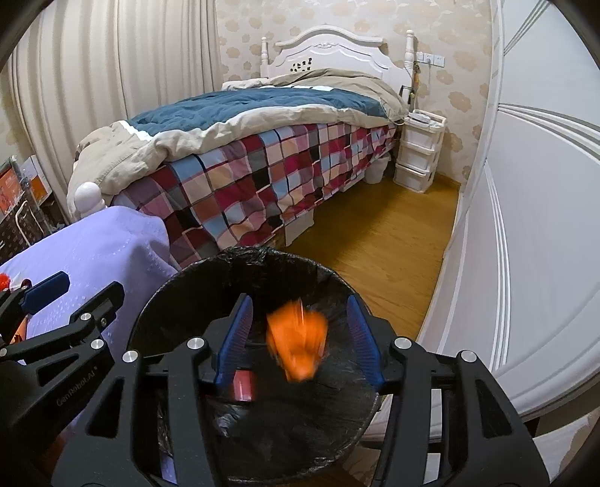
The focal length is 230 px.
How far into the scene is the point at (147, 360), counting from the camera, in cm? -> Approx. 6.4 cm.
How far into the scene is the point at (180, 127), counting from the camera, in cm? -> Approx. 42.9 cm.
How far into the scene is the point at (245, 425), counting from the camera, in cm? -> Approx. 21.1 cm.
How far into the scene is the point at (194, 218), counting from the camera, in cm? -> Approx. 51.0 cm.
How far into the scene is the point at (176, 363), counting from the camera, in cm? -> Approx. 6.2 cm.
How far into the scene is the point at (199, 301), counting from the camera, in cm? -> Approx. 28.7 cm.
